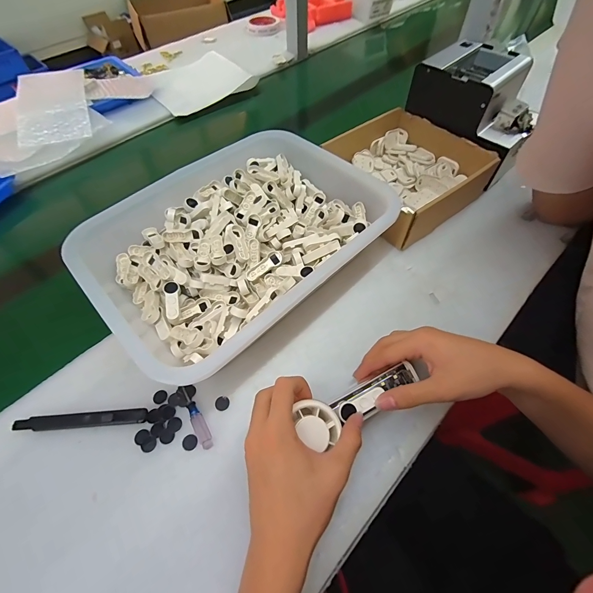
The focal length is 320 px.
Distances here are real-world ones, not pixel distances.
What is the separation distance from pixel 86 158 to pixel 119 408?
0.540 m

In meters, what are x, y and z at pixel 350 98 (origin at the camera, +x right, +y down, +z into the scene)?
(0.167, -0.618, 0.984)

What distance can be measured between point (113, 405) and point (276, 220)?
0.959 ft

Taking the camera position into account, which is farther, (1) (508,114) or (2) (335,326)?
(1) (508,114)

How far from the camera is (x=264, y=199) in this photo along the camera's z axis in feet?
1.444

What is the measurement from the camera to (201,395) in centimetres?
35.0

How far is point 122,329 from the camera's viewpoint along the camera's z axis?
0.304 metres

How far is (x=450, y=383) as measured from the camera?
27.4cm

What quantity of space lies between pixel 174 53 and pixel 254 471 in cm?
103.3

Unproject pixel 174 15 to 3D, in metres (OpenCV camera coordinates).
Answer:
(-0.807, -1.852, 2.076)

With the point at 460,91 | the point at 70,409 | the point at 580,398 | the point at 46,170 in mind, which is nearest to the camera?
the point at 580,398

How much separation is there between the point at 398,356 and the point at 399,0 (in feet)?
4.258

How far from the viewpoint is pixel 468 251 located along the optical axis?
0.460 metres

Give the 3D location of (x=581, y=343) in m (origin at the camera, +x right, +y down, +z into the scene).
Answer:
(0.360, 0.059, 0.398)

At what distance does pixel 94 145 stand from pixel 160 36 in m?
2.129

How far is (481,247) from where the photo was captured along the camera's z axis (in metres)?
0.464

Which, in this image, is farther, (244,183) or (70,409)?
(244,183)

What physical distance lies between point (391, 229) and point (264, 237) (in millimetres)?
182

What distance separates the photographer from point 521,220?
1.582ft

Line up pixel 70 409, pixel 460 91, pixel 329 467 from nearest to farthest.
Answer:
pixel 329 467
pixel 70 409
pixel 460 91

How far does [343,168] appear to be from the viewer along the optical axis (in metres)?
0.438

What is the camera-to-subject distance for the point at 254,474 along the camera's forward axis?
0.241 meters

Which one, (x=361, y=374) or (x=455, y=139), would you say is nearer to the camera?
(x=361, y=374)
